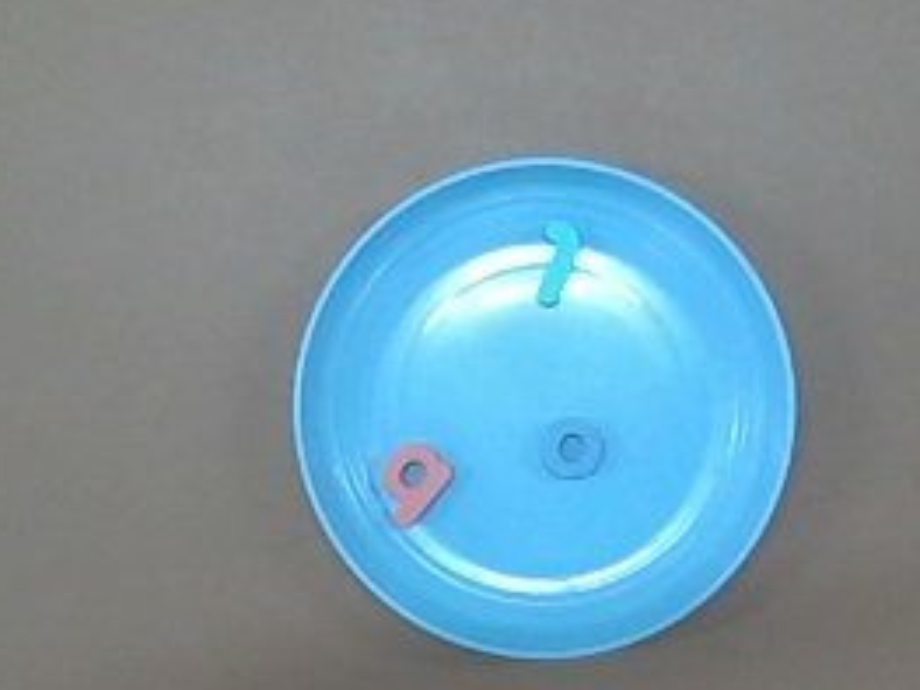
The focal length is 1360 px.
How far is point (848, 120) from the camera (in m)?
0.54
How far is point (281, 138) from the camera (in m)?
0.55
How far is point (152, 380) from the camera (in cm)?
56.2
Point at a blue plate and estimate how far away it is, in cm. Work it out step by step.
Location: (540, 366)
Edges: (368, 585), (721, 231)
Size in the image = √((721 - 368)² + (585 - 231)²) = 500 px
Actual size ≈ 19.8 cm
Depth = focal length · actual size / size in the image = 1360 · 19.8 / 500 = 53.9 cm
